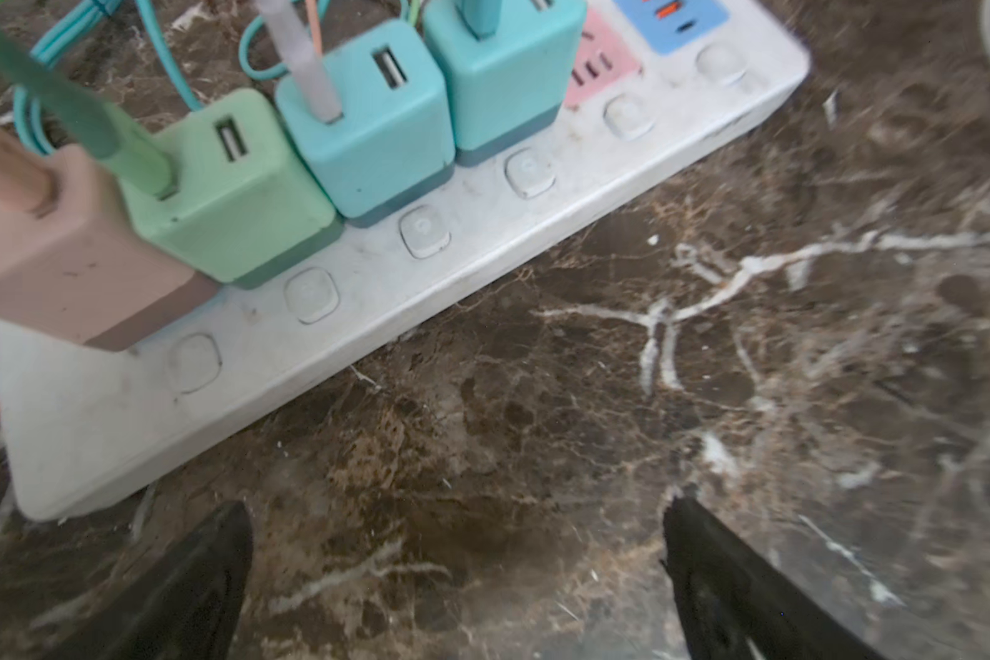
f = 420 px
In the end effector's frame, what displacement reaches the mint green plug at (232, 198)? -> Left 2.1 inches; up 2.4 inches; forward 1.4 inches.
In the end effector's frame, what displacement reaches the pink plug at (58, 261)? -> Left 3.6 inches; up 1.9 inches; forward 1.0 inches.
In the end effector's frame, what displacement reaches the white power strip at (446, 248)? -> Left 0.1 inches; up 1.4 inches; forward 2.7 inches.
